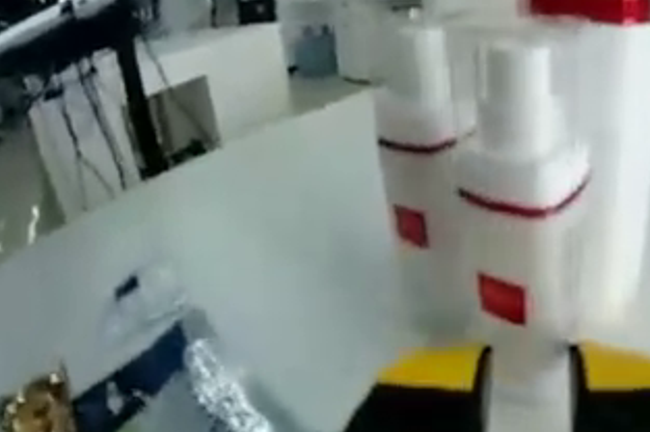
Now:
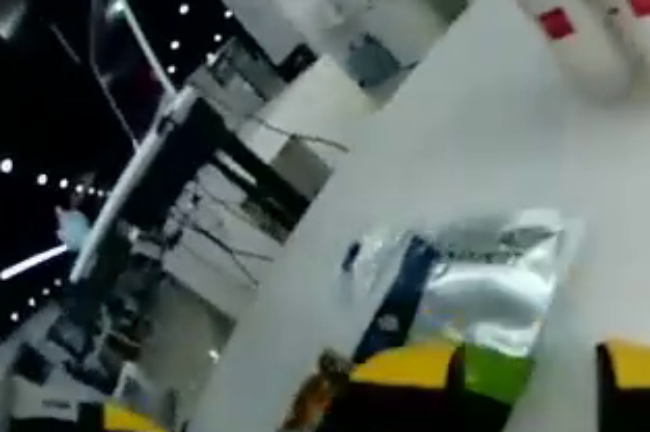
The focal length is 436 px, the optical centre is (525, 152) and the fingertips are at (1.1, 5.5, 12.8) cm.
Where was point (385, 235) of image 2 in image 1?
[164, 293]
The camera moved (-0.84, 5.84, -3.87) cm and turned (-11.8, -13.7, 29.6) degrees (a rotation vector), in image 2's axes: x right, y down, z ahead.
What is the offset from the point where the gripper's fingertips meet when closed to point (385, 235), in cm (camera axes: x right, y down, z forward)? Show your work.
Match in image 1: (164, 293)
Lens distortion: too large to triangulate
Estimated depth ≈ 25.8 cm
Right of the camera ≈ -8.7 cm
Down from the camera ≈ 5.2 cm
Offset = (right, down, depth) − fingertips = (-8.7, 5.2, 25.8) − (1.1, 5.5, 12.8) = (-9.8, -0.3, 13.0) cm
Would the fingertips close on that exact spot? no
